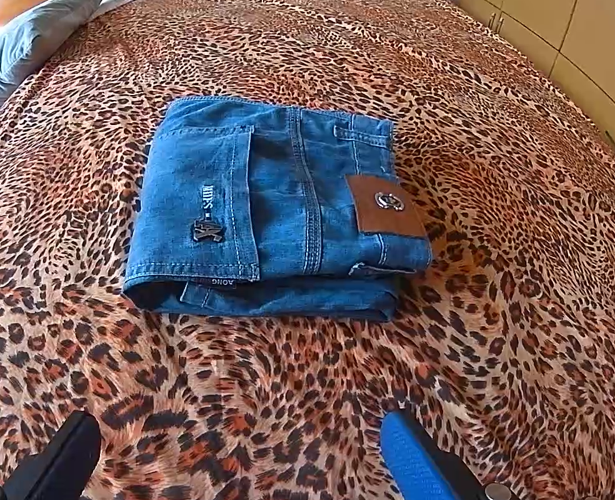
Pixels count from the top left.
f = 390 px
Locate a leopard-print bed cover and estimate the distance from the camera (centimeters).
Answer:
(234, 412), 23.4cm
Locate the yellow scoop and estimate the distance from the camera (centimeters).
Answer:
I'd need a view that shows the yellow scoop, and this one doesn't.
